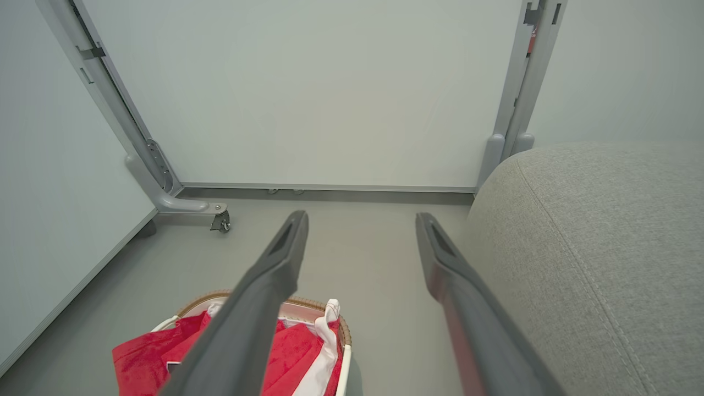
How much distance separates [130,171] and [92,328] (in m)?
0.38

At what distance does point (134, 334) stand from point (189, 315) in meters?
0.26

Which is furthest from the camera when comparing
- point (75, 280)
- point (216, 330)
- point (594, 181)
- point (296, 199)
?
point (296, 199)

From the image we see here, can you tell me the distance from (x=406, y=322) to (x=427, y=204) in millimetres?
371

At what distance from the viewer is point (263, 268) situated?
8.1 centimetres

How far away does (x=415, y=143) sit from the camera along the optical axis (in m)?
0.68

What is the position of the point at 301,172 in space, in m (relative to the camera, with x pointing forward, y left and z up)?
(0.789, 0.144, 0.072)

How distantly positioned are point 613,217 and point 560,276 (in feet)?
0.27

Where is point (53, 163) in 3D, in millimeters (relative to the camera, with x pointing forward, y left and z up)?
(525, 610, 70)

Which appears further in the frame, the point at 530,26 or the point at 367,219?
the point at 367,219

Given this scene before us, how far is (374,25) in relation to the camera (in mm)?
541

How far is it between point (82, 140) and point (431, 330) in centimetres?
84.7

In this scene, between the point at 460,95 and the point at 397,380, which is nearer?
the point at 397,380

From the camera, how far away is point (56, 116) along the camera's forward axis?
1.720ft

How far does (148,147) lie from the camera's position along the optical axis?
0.79 metres

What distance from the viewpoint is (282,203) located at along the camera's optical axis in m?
0.87

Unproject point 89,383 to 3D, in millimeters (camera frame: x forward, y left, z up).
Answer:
(493, 509, -362)

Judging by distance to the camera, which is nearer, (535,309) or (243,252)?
(535,309)

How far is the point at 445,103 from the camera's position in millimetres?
612

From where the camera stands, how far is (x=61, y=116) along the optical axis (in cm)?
53.4

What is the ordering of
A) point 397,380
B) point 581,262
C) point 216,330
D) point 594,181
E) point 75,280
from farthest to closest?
point 75,280, point 397,380, point 594,181, point 581,262, point 216,330

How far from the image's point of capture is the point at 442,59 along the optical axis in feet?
1.84

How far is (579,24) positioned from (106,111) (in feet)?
3.39
